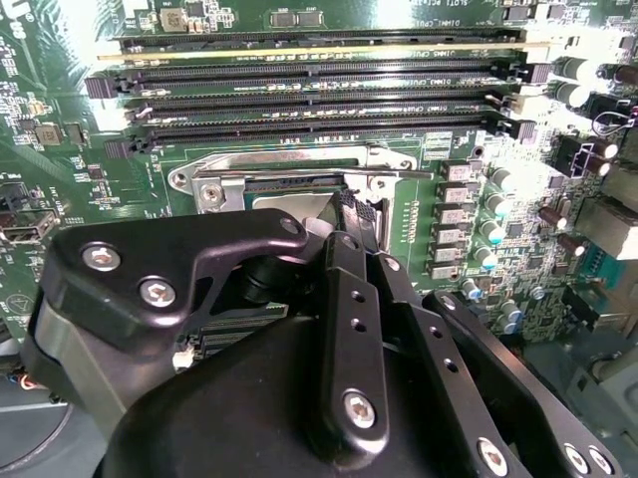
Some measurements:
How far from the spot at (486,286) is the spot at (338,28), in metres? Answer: Estimated: 0.145 m.
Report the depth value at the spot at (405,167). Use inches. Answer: 6.6 in from the camera.
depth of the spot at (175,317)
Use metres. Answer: It's 0.070 m away.
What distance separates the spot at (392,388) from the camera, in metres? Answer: About 0.082 m.
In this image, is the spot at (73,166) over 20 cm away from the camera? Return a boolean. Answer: False
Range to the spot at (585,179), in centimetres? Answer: Approximately 18.1 cm.
